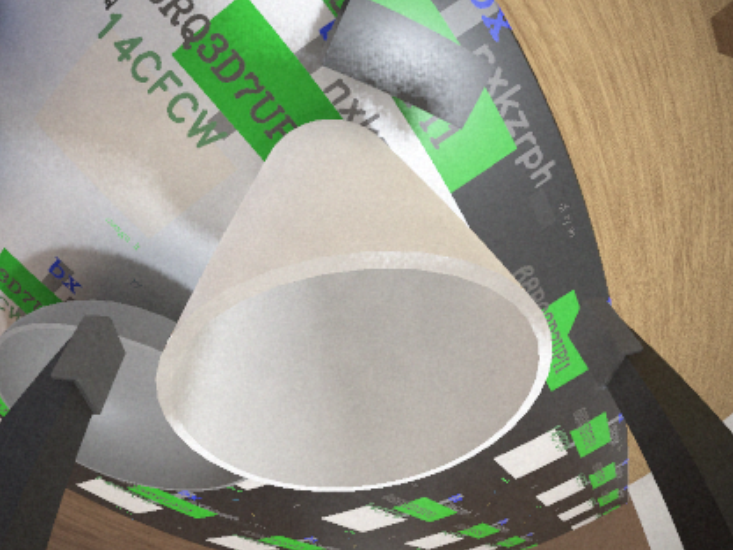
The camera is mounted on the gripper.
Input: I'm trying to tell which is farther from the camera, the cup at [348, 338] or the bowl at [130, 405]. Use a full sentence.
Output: Out of the cup at [348, 338] and the bowl at [130, 405], the one further from the camera is the bowl.
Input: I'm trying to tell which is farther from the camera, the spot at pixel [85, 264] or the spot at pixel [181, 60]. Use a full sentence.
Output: Out of the spot at pixel [85, 264] and the spot at pixel [181, 60], the one further from the camera is the spot at pixel [85, 264].
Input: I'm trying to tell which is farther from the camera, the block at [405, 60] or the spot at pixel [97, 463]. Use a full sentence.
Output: Out of the block at [405, 60] and the spot at pixel [97, 463], the one further from the camera is the spot at pixel [97, 463].
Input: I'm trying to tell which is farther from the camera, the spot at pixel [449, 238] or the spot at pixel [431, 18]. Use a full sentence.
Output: Out of the spot at pixel [449, 238] and the spot at pixel [431, 18], the one further from the camera is the spot at pixel [431, 18].
